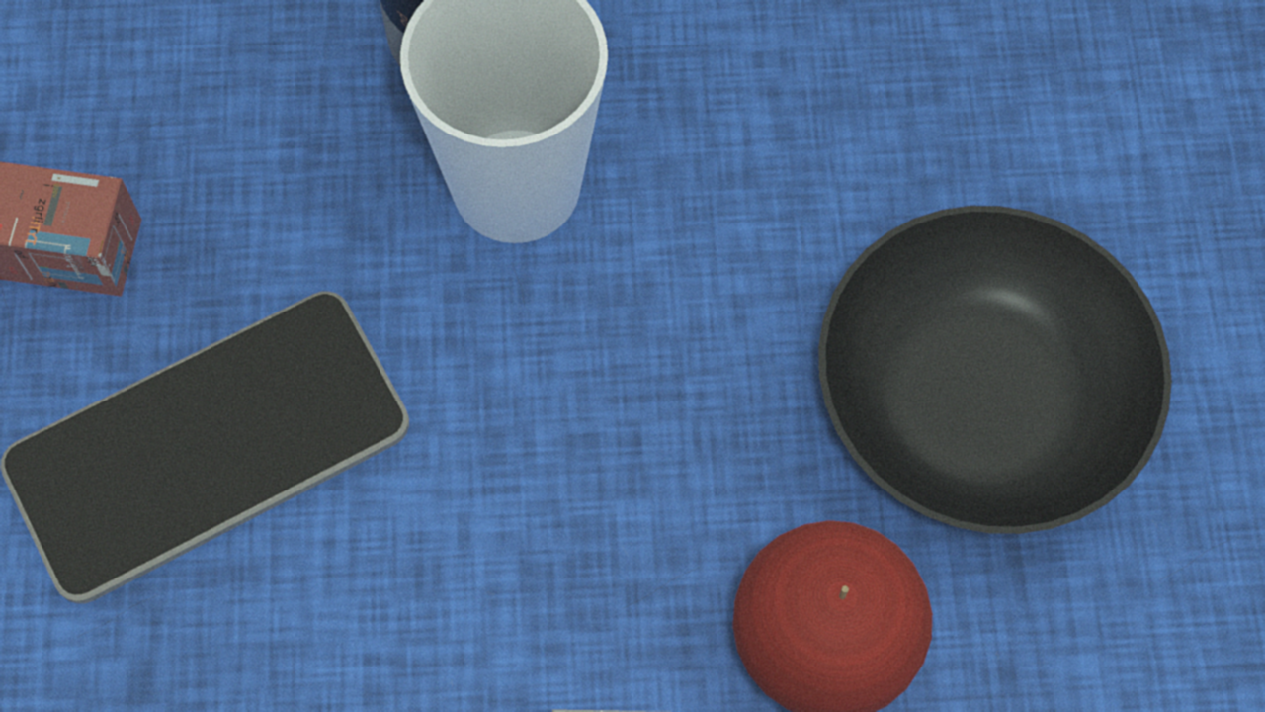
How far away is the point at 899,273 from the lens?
0.863 m

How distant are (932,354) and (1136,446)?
96 millimetres

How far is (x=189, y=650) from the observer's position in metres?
0.816

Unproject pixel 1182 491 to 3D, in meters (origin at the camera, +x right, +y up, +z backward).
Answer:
(0.234, -0.058, -0.847)

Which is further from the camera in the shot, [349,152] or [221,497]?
[349,152]

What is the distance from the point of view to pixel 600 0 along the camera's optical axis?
0.934 m

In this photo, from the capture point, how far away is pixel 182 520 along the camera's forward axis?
82.8 centimetres

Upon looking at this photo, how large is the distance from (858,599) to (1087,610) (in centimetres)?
12.8

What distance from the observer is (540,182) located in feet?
2.692

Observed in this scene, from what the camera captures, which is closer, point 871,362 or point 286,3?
point 871,362

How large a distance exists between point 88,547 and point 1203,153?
1.712 ft

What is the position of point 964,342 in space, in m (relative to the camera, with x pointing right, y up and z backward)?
(0.145, 0.006, -0.867)

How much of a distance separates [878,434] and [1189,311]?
0.156 metres

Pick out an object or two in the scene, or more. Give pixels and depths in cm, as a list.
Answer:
- phone (203,446): 84.0 cm
- bowl (994,369): 86.2 cm

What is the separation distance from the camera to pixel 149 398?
2.783 ft

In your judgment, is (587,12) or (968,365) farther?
(968,365)

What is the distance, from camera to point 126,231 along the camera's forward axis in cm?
86.8

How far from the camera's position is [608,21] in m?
0.930
